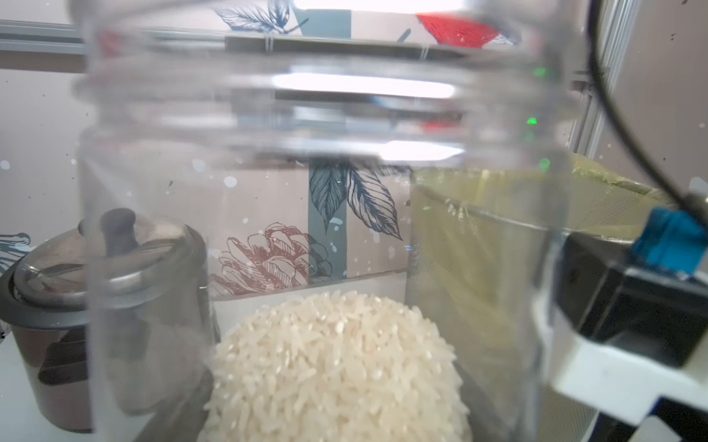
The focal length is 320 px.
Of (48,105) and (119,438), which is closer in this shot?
(119,438)

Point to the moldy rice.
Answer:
[335, 389]

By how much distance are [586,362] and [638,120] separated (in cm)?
82.8

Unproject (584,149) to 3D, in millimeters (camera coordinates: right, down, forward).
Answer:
(545, -164, 807)

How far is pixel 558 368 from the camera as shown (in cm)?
10.6

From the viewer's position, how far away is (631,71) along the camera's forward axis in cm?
71.1

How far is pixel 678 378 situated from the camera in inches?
4.11

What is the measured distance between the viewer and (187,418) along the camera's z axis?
72 mm

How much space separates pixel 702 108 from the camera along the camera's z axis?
614mm

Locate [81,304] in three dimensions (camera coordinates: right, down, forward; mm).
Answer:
(-259, 74, 284)

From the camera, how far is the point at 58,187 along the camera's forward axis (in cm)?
46.6

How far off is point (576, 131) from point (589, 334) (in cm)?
87.2

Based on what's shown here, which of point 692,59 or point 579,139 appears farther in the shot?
point 579,139

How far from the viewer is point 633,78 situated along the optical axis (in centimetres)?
70.7

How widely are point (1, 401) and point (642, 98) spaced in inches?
46.09

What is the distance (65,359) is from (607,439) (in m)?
0.398

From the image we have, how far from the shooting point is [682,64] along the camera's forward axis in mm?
631

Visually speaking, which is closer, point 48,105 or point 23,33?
point 23,33
